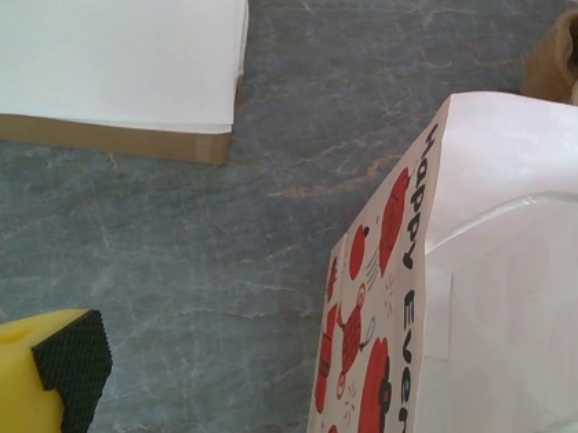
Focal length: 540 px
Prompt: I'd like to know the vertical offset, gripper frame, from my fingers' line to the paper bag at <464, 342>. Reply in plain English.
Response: Viewed through the wrist-mounted camera, the paper bag at <464, 342> is displaced vertically from the gripper's boresight by 9.9 in down.

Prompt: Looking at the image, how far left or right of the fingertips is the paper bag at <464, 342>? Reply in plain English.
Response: Seen from the wrist camera, the paper bag at <464, 342> is offset from the fingertips by 2.8 in to the right.

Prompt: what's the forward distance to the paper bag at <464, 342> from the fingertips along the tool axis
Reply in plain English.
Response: Along the gripper's pointing direction, the paper bag at <464, 342> lies ahead of the fingertips by 9.4 in.

